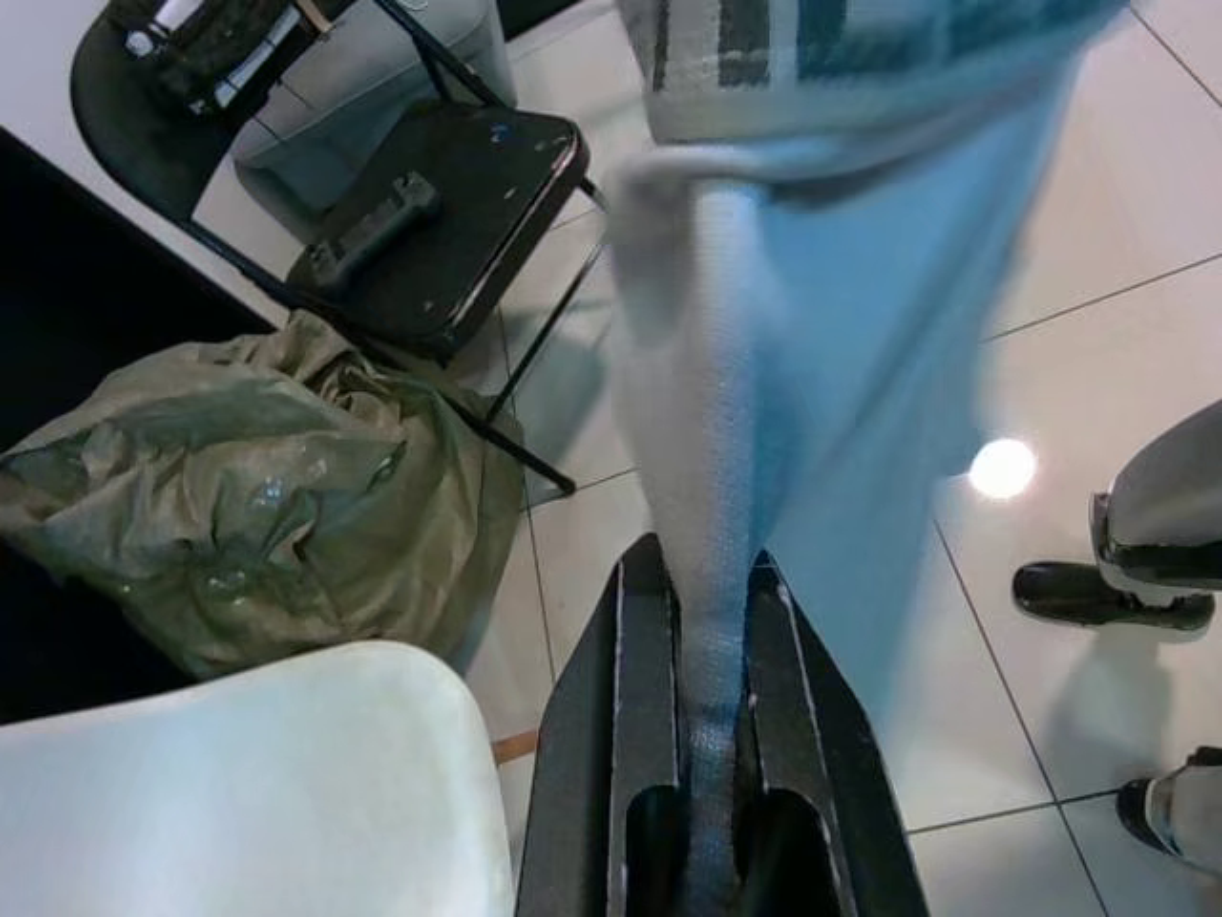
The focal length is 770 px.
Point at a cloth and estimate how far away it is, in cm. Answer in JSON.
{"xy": [273, 497], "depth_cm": 87.9}
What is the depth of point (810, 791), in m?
0.066
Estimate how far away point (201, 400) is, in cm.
87.5
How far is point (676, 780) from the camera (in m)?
0.066
